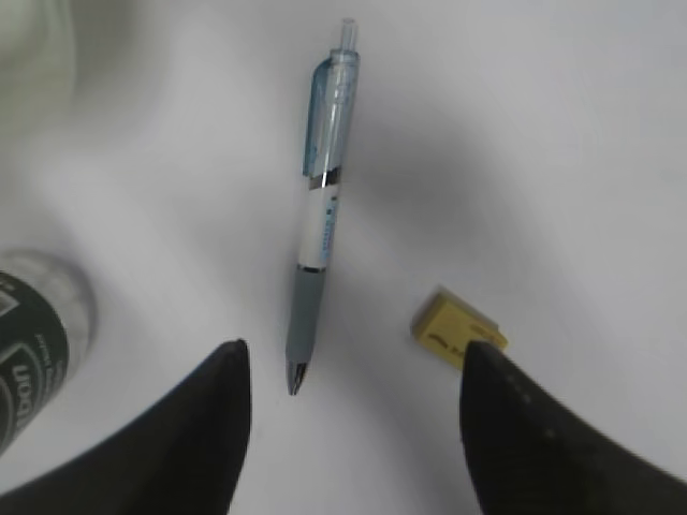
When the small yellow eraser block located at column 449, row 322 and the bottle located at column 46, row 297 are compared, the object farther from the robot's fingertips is the bottle.
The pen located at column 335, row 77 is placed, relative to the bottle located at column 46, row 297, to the right in this shot.
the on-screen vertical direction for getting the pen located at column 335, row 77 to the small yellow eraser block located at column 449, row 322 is down
